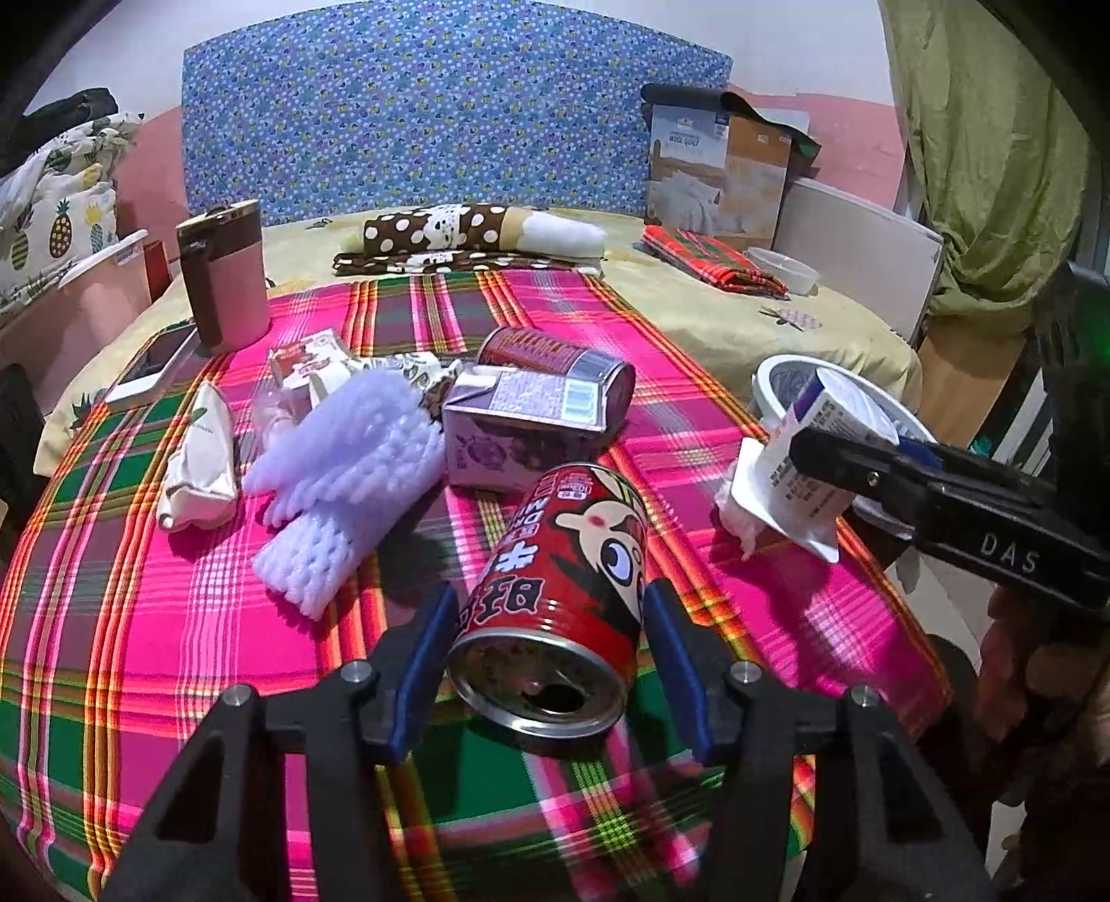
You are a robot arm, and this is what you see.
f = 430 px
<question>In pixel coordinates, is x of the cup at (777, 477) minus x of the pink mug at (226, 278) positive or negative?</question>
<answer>positive</answer>
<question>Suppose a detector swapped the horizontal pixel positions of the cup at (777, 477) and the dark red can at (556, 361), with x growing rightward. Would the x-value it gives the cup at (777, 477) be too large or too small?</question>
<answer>too small</answer>
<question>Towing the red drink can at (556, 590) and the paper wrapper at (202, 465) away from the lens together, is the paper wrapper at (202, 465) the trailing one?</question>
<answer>no</answer>
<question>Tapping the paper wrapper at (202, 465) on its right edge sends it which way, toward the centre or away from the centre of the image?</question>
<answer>away from the centre</answer>
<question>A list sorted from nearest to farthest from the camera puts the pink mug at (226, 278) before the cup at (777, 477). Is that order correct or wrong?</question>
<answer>wrong</answer>
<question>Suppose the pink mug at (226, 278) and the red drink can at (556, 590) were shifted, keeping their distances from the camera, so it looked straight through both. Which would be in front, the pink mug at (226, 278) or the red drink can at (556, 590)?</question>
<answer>the red drink can</answer>
